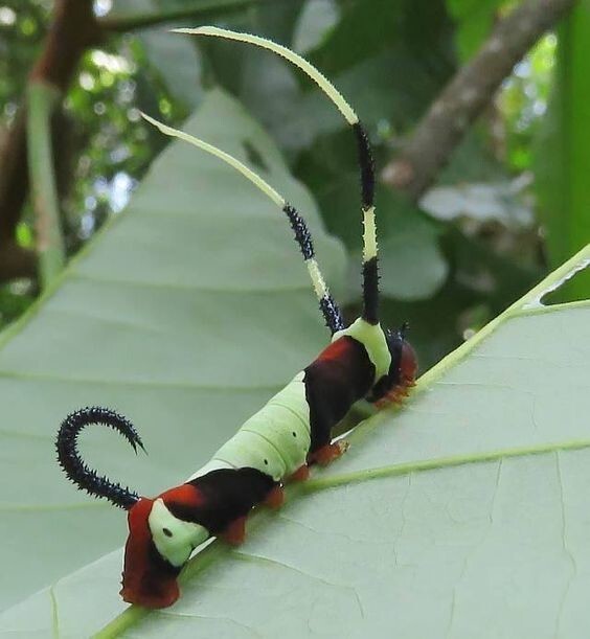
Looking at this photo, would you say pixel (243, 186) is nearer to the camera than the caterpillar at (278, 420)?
no

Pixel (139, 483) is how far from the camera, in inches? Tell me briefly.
The range from the camera to pixel (139, 483) is 5.9 inches.

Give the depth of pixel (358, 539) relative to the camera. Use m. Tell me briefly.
Looking through the camera, pixel (358, 539) is about 0.111 meters away.

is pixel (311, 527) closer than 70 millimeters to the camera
no

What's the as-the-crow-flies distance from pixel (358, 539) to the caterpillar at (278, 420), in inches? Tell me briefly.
The real-world distance between pixel (358, 539) and the caterpillar at (278, 420) is approximately 0.8 inches.

